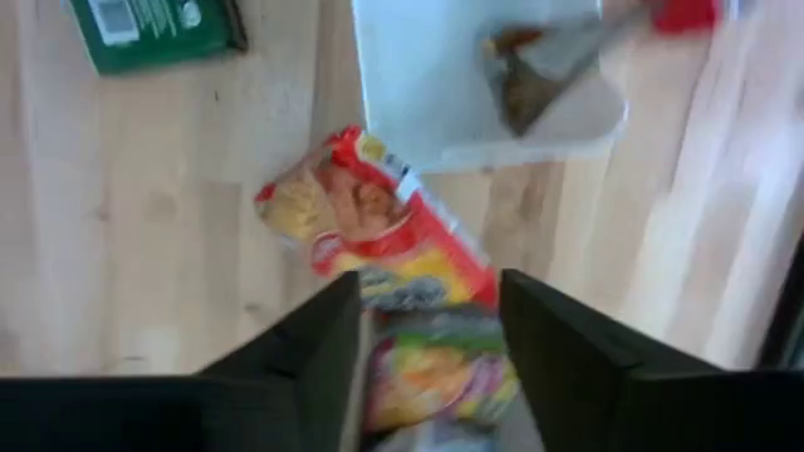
The camera sees the green-lidded jar located at (143,33) at a depth of 22.6cm.
The arm's lateral step to align the jaws with the green-lidded jar located at (143,33) is 15.5cm left.
To center on the red ramen packet located at (356,212), the arm must translate left.
Along the tool axis, the red ramen packet located at (356,212) sits beyond the tool tip by 8.9cm.
